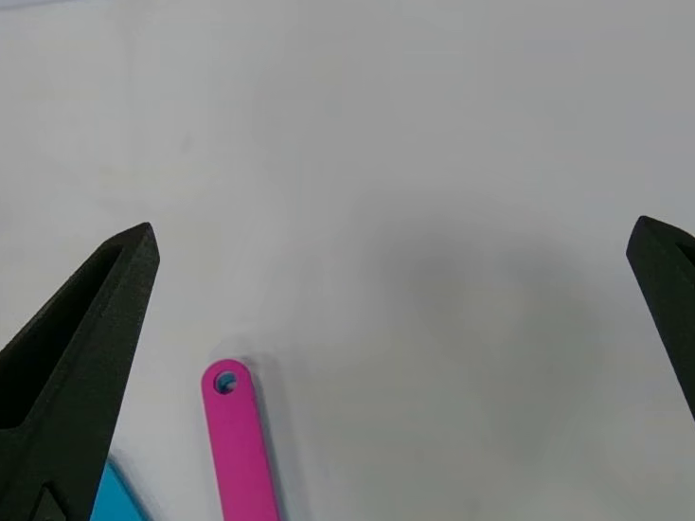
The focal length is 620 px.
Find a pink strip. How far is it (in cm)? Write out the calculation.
Location: (234, 417)
Opposite edges: (218, 483), (271, 473)
Apparent size = sqrt((271 - 218)**2 + (483 - 473)**2) = 54 px
Actual size ~ 2.0 cm
Depth = focal length * actual size / apparent size = 620 * 2.0 / 54 = 23.0 cm
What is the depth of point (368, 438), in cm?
24.7
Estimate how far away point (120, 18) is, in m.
0.332
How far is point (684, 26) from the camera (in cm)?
31.3
